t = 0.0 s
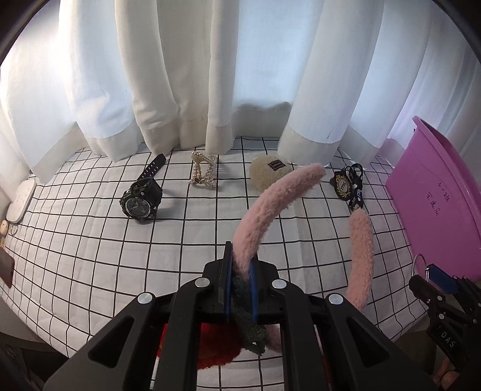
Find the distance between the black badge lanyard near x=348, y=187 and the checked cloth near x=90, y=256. They're about 47.0 centimeters apart.
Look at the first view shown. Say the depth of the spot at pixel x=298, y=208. It's 28.4 centimeters away.
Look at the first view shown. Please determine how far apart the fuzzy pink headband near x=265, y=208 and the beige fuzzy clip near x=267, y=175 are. Roughly 15.8 centimeters.
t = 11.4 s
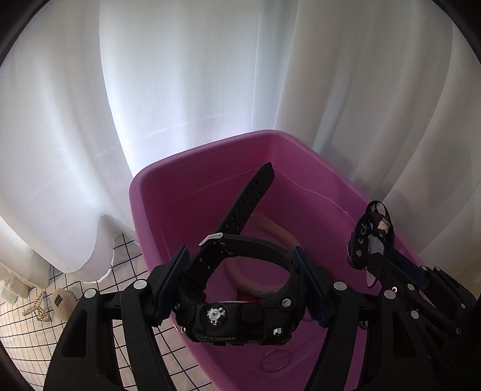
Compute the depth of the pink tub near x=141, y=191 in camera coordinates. Roughly 18.3 centimeters from the viewpoint.
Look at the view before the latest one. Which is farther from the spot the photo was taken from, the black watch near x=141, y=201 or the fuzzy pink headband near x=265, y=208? The black watch lies farther out.
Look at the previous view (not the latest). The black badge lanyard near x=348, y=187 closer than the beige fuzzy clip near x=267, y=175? No
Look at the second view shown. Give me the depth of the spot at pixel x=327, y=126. It's about 29.0 centimeters away.
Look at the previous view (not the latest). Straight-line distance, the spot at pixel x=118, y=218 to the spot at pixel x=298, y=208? Best guess: 29.0 centimeters.
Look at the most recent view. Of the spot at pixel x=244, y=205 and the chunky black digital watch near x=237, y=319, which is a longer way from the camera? My answer is the spot at pixel x=244, y=205.
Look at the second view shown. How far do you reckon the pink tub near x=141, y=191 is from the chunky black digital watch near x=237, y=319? 17.3 centimeters
